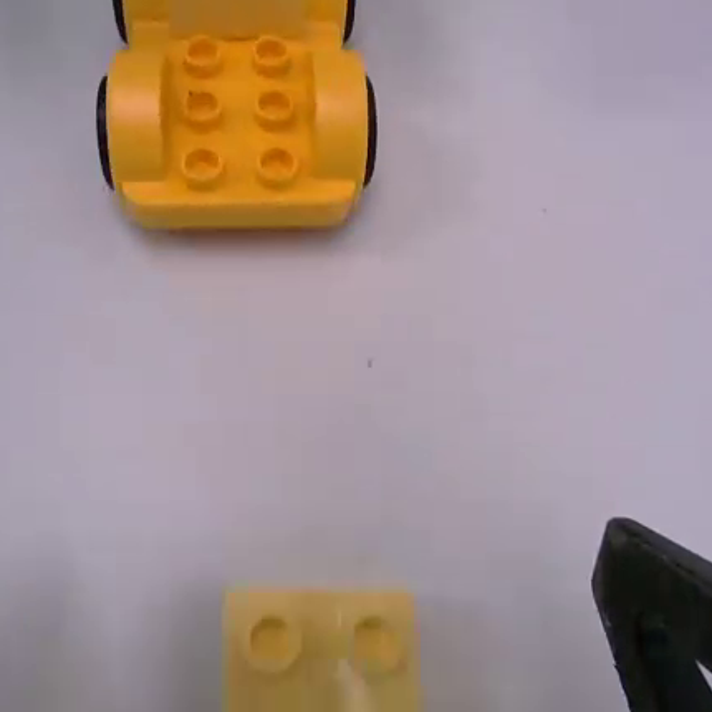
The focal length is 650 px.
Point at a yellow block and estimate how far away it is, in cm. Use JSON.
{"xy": [320, 646], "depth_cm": 10.3}
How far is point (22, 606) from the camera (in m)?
0.12
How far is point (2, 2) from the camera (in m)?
0.19
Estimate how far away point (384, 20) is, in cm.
19.0
